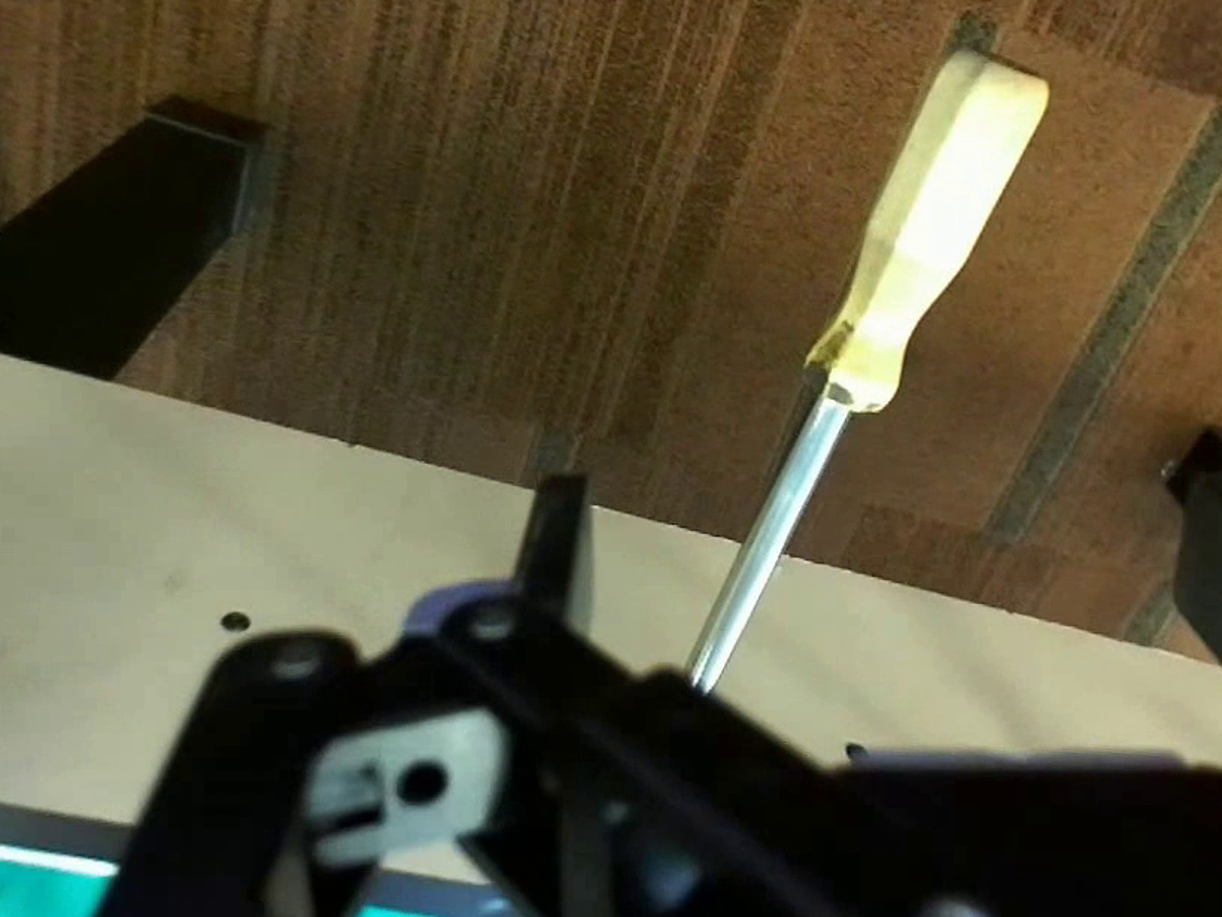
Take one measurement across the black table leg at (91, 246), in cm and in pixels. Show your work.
Physical size ≈ 13.9 cm
Opposite edges: (48, 190), (154, 329)
Size in the image = √((154 - 48)² + (329 - 190)²) = 175 px
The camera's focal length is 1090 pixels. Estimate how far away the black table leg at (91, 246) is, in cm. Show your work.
Depth = focal length × physical size / size in the image = 1090 × 13.9 / 175 = 86.6 cm
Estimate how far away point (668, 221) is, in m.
1.22
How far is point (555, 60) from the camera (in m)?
1.12
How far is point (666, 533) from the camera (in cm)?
71.7
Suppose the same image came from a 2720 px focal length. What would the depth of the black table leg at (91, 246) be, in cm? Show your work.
Depth = focal length × physical size / size in the image = 2720 × 13.9 / 175 = 216.0 cm
